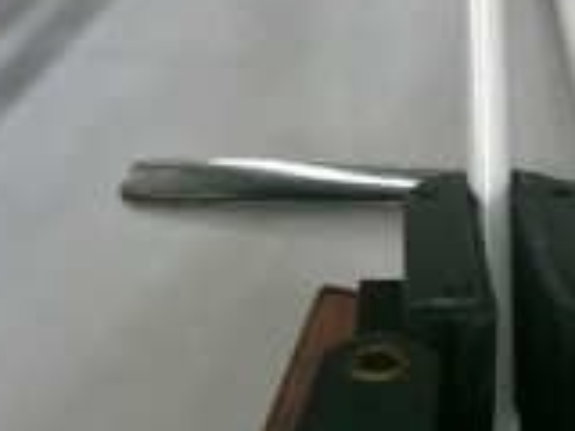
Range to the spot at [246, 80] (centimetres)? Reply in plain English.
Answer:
The z-distance from the camera to the spot at [246, 80] is 17 cm.
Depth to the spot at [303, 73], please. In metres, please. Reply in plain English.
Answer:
Seen from the camera, the spot at [303, 73] lies at a depth of 0.17 m.
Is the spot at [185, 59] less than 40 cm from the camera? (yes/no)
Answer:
yes
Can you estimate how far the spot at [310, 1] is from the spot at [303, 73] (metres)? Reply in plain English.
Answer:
The 3D distance between the spot at [303, 73] and the spot at [310, 1] comes to 0.02 m.
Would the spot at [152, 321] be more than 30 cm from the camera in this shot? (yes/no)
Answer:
no
